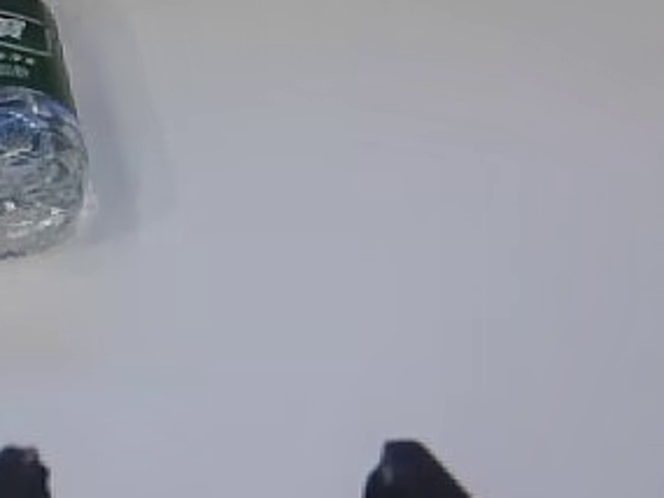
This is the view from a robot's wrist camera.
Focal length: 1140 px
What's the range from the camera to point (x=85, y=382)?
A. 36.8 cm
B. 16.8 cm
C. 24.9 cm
A.
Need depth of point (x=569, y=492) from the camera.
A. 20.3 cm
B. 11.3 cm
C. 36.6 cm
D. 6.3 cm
C.
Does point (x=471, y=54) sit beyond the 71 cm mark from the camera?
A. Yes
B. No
B.
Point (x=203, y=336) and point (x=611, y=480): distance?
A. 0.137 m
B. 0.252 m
A.
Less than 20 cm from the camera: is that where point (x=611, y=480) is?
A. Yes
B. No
B.
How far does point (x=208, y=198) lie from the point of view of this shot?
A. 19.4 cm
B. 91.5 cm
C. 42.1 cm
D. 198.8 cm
C.
